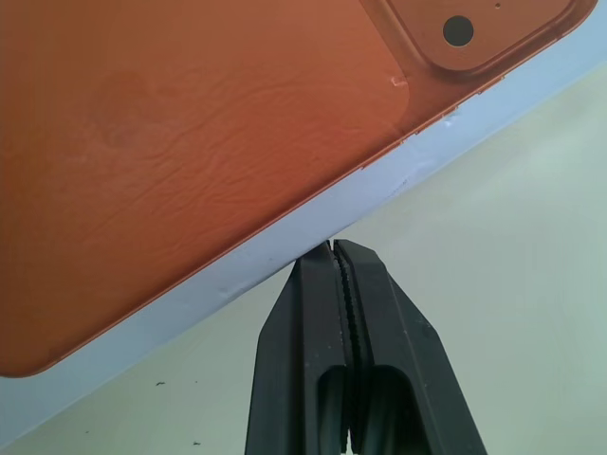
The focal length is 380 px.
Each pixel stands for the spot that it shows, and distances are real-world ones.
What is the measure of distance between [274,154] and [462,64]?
0.048 meters

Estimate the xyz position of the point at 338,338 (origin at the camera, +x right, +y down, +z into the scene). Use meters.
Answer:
(0.007, 0.019, 0.063)

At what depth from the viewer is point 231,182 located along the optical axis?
0.285 feet

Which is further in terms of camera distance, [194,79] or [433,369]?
[194,79]

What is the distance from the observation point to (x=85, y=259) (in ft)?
0.286

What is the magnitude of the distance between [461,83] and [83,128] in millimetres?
88

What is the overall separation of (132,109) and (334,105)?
4.7cm

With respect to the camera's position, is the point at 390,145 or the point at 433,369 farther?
the point at 390,145

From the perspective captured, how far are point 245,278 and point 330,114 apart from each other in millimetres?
42

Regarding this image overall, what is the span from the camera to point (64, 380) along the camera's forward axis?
8.5cm

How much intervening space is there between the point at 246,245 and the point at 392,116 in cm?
4.5

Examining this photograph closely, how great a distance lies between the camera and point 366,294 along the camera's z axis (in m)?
0.072

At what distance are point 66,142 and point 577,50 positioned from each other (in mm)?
118

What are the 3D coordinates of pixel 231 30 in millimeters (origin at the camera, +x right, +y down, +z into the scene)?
(-15, -45, 86)

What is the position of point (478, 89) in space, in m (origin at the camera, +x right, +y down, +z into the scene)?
(0.040, -0.031, 0.083)

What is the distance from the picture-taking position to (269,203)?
0.087 metres

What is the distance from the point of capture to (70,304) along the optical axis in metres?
0.087

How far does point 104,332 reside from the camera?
84 millimetres

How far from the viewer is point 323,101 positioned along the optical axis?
0.086m

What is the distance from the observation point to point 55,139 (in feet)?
0.284
